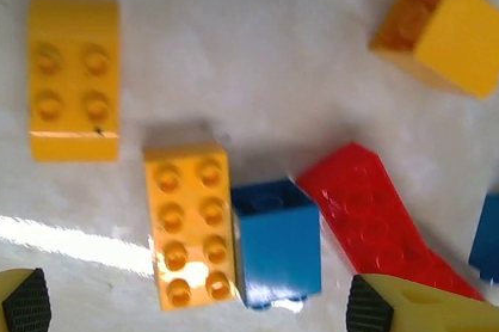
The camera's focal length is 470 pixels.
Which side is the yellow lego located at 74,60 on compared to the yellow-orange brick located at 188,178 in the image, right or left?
left
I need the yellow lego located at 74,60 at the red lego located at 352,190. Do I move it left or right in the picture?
right
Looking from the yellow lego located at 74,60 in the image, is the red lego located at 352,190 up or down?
down
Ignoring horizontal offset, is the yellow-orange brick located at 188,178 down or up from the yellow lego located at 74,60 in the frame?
down
